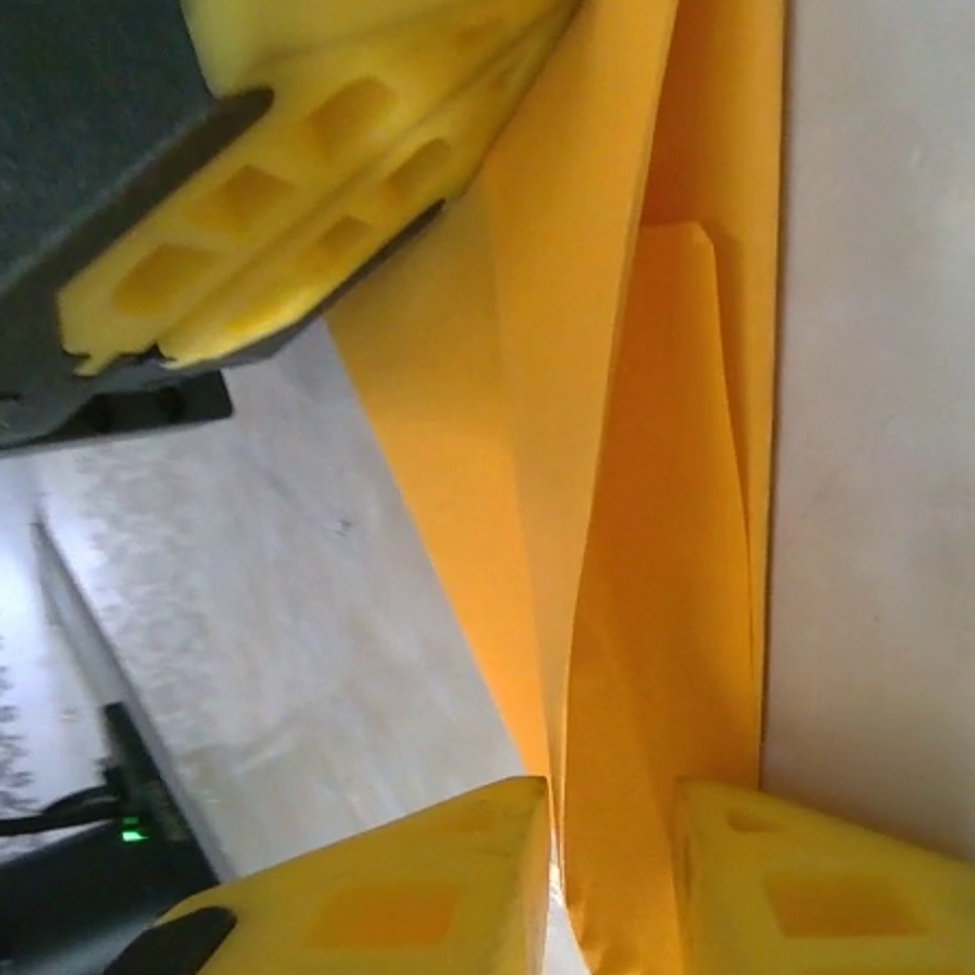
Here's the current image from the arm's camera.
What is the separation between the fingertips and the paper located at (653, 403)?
4.6 centimetres

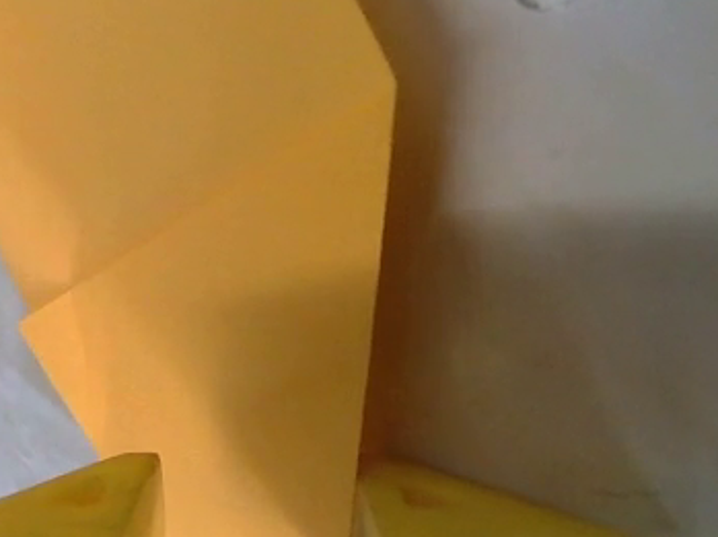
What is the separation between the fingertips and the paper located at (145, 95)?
4.7 centimetres

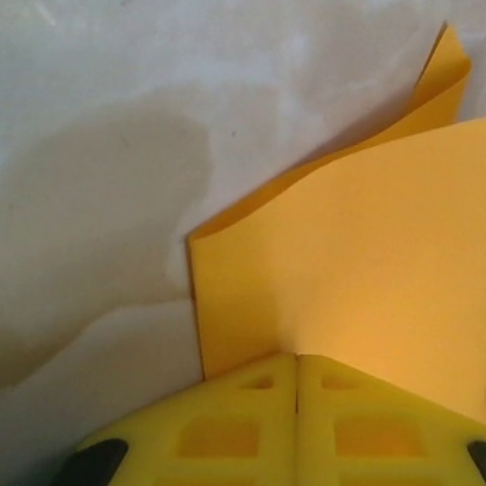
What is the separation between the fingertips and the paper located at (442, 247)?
3.5 centimetres

